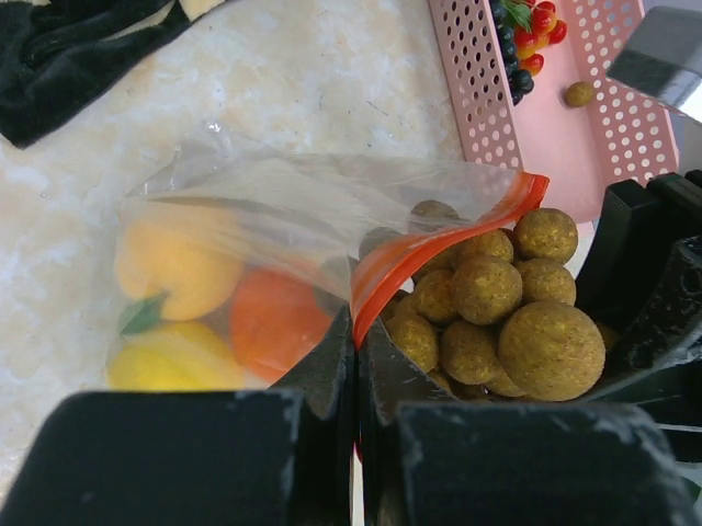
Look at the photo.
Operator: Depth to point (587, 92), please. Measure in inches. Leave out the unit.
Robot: 18.8
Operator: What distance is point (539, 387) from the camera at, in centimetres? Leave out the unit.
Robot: 13.1
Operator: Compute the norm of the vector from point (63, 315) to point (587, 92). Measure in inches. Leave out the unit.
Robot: 21.6
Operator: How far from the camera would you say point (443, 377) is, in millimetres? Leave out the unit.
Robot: 157
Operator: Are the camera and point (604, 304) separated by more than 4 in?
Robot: Yes
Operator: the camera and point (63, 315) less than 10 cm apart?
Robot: No
